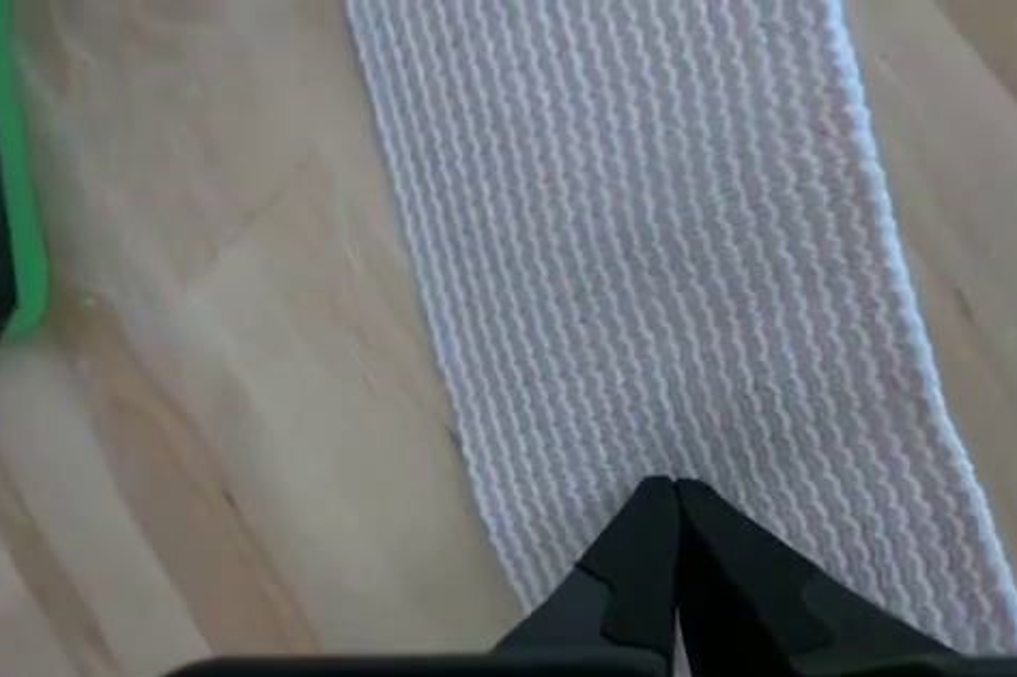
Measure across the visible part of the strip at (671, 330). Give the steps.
Physical size ≈ 7.4 cm
Endpoints: (450, 391), (905, 266)
Apparent size = √((905 - 450)² + (391 - 266)²) = 472 px
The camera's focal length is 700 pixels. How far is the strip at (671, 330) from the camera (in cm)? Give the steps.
Distance from the camera = focal length × physical size / apparent size = 700 × 7.4 / 472 = 11.0 cm
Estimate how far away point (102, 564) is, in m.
0.155
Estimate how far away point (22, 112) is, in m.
0.146
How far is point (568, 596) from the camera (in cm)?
6.9
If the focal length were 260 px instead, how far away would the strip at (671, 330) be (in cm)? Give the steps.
Distance from the camera = focal length × physical size / apparent size = 260 × 7.4 / 472 = 4.1 cm
